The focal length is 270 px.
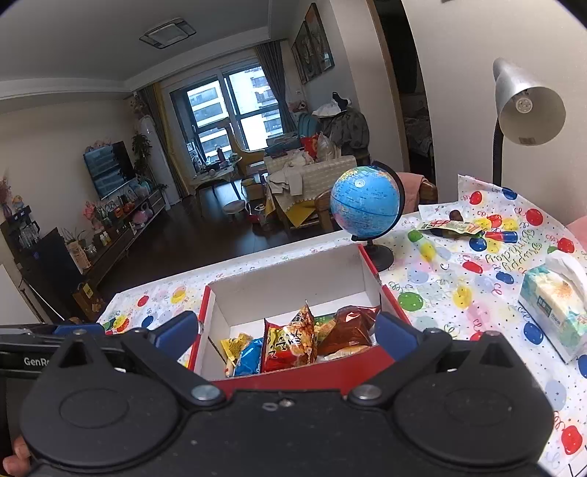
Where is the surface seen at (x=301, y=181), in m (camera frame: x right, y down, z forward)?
(0.094, -0.511, 2.003)

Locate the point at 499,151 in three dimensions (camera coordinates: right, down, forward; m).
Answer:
(0.492, -0.228, 0.464)

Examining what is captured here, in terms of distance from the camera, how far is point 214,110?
4.447 metres

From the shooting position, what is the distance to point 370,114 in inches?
74.20

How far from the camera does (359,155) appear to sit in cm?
201.4

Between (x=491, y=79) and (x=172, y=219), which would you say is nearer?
(x=491, y=79)

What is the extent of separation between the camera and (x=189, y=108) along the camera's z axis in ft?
14.329

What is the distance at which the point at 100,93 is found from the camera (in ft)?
9.265

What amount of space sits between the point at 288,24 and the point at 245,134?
7.331 ft

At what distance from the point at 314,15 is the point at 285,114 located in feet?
8.564

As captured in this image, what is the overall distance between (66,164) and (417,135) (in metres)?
4.440

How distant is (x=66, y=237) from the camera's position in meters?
2.274

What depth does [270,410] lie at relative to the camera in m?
0.051

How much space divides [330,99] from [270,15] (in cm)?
142.1

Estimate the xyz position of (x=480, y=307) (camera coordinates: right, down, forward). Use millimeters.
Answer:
(314, 94, 359)

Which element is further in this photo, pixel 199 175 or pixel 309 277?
pixel 199 175

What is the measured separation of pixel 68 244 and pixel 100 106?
2496 millimetres

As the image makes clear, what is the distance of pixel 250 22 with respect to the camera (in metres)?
2.933

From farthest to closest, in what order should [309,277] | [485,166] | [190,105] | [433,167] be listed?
[190,105] → [433,167] → [485,166] → [309,277]

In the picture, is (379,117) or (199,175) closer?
(379,117)

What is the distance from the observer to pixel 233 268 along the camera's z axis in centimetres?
70.9

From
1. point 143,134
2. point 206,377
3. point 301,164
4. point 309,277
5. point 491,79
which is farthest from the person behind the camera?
point 143,134

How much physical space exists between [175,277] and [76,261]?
220.1 cm
